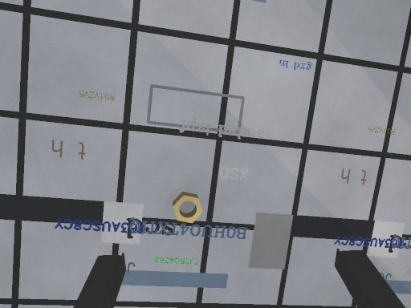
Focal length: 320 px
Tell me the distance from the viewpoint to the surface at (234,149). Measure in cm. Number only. 19.7
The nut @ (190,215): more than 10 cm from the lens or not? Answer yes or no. yes
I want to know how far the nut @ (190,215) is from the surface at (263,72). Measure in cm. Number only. 9.8
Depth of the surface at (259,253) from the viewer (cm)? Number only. 21.1
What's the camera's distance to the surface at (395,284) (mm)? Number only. 230
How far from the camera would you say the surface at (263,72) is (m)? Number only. 0.192
